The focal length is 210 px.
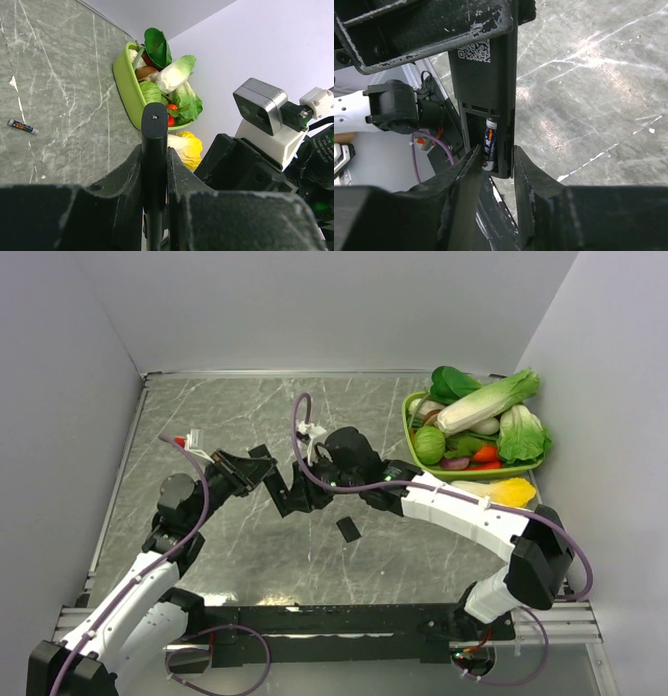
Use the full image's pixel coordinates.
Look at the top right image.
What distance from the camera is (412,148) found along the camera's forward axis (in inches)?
19.99

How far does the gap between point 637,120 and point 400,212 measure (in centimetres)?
30.6

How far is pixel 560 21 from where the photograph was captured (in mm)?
336

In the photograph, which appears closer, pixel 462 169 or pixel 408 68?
pixel 462 169

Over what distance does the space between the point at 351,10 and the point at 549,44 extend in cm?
29.9

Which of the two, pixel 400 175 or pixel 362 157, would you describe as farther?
pixel 362 157

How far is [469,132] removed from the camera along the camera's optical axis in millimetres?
138

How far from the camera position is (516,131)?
0.367 metres

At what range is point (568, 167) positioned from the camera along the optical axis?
315 millimetres

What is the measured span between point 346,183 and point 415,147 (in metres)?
0.397

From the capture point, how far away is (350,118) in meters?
0.324

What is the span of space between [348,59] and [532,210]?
12.1cm

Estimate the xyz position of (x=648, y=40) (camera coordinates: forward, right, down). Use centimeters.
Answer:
(27.1, 19.2, -11.2)

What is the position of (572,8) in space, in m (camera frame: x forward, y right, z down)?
(0.327, 0.109, -0.186)

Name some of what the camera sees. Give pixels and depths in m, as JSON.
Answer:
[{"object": "remote control", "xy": [485, 78], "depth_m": 0.106}]

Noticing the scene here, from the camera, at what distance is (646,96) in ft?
0.880

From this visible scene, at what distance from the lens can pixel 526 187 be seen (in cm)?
7.5

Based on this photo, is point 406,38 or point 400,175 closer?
point 406,38
